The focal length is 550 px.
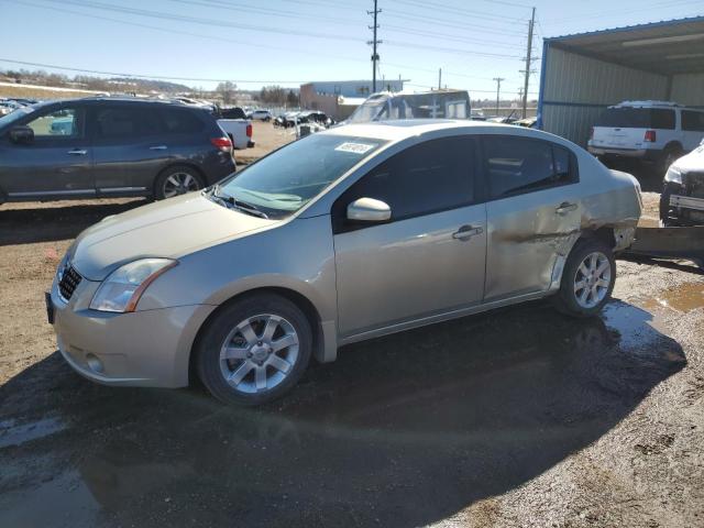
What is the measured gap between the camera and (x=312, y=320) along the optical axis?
11.5ft

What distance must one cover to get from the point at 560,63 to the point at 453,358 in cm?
1813

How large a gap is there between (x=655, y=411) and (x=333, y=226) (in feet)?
7.65

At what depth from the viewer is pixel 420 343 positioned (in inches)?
171

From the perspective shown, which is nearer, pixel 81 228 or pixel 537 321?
pixel 537 321

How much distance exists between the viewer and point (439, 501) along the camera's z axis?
2645mm

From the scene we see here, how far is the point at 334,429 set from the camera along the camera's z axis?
321 cm

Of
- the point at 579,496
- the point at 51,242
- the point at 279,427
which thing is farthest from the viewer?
the point at 51,242

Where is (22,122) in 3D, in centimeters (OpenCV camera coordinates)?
(-463, -199, 775)

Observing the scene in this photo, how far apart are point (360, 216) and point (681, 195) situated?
580cm

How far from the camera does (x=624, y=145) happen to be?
15.5 metres

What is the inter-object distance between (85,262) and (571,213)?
142 inches

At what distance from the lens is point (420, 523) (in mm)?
2502

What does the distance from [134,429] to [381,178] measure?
2154 millimetres

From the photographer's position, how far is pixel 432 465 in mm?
2896

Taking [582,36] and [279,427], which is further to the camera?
[582,36]

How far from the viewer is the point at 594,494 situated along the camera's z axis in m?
2.71

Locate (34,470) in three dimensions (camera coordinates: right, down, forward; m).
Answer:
(-1.62, 1.05, 2.81)

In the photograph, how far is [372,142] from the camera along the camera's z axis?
3.93 m

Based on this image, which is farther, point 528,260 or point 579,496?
point 528,260

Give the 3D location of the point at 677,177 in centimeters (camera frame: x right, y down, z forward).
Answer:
(431, -115, 732)

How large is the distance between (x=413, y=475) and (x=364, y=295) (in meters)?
1.17

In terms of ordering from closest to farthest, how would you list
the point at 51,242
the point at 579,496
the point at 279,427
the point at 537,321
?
1. the point at 579,496
2. the point at 279,427
3. the point at 537,321
4. the point at 51,242
